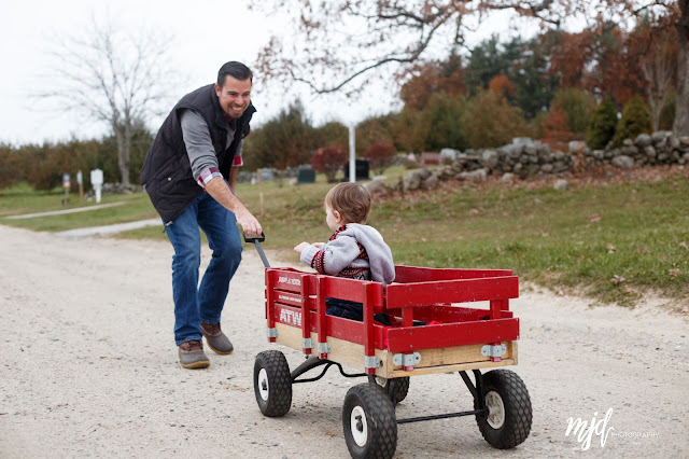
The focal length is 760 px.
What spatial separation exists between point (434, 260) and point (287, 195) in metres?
15.1

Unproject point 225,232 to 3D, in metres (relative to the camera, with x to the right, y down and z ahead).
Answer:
(-0.90, 0.02, 5.79)

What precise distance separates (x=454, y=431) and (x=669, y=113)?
36.7 meters

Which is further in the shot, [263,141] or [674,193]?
[263,141]

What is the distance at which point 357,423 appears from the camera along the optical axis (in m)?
3.57

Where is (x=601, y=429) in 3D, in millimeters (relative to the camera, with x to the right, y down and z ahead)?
(1318, 1025, 3928)

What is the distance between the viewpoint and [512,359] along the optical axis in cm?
375

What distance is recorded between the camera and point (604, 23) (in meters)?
19.0

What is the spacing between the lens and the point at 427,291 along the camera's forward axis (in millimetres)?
3555

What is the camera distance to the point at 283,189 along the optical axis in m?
29.2

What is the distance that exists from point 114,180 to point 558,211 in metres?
36.4

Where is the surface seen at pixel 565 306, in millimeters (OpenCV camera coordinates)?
(2177, 758, 7527)

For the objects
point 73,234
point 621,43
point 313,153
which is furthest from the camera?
point 313,153

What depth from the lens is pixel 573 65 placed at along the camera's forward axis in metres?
25.1

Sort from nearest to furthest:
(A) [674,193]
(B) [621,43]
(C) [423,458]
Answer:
(C) [423,458], (A) [674,193], (B) [621,43]

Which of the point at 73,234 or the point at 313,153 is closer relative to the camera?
the point at 73,234

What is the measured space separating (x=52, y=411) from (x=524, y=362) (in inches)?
126

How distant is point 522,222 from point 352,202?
11037mm

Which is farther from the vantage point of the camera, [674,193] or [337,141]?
[337,141]

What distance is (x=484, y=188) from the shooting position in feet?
63.4

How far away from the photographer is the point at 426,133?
118 feet

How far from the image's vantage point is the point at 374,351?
3.54m

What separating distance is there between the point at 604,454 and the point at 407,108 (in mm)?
37424
